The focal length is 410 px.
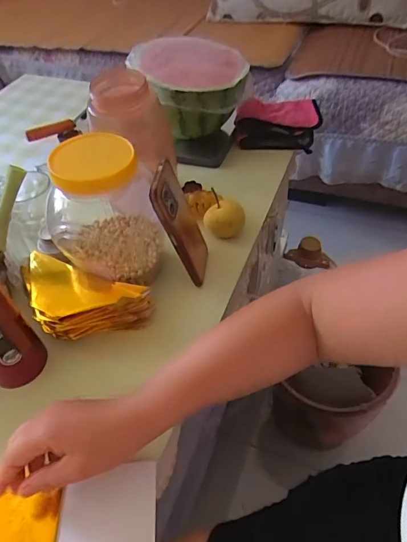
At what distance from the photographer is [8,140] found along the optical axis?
0.875 meters

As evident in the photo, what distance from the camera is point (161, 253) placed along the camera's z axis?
0.560m

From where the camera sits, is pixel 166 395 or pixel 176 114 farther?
pixel 176 114

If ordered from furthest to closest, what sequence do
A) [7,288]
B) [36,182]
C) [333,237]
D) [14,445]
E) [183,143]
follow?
[333,237], [183,143], [36,182], [7,288], [14,445]

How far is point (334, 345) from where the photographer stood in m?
0.370

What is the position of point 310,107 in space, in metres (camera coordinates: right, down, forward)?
(0.216, -0.329, 0.823)

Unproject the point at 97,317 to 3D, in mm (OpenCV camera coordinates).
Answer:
(-128, 56, 493)

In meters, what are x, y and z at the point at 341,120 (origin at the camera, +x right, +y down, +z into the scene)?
(0.374, -0.407, 1.104)

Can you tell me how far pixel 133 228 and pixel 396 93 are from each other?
0.868m

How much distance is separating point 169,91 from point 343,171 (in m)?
0.704

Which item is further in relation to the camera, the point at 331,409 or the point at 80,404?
the point at 331,409

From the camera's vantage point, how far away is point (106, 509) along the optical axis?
38.7 centimetres

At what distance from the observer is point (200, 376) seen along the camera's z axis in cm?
38.0

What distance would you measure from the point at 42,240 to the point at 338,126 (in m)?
0.876

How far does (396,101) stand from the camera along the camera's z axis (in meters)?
1.056

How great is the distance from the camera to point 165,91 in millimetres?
643

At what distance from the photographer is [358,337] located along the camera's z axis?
1.142 feet

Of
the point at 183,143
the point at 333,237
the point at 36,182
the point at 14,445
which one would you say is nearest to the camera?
the point at 14,445

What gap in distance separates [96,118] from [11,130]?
16.79 inches

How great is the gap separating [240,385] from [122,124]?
0.383 meters

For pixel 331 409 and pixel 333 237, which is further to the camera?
pixel 333 237

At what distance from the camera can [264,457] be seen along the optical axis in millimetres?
896

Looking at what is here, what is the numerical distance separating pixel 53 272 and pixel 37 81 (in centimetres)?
71.3
